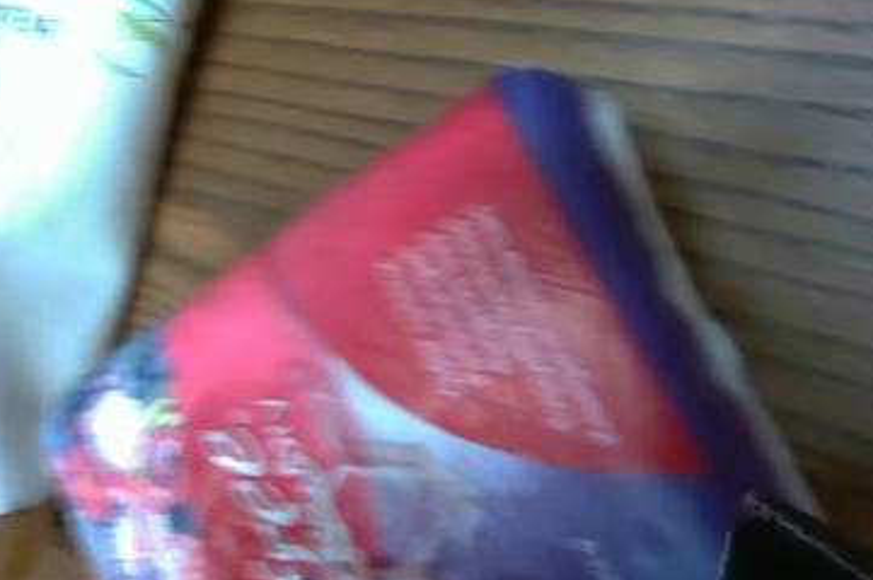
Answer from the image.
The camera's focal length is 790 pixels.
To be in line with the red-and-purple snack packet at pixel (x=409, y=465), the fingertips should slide 10 mm right.
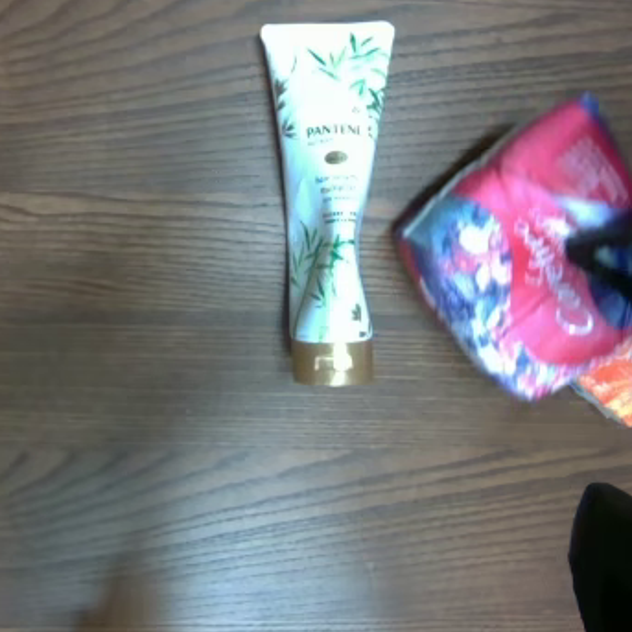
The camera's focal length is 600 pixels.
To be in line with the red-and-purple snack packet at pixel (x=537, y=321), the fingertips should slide 161 mm right.
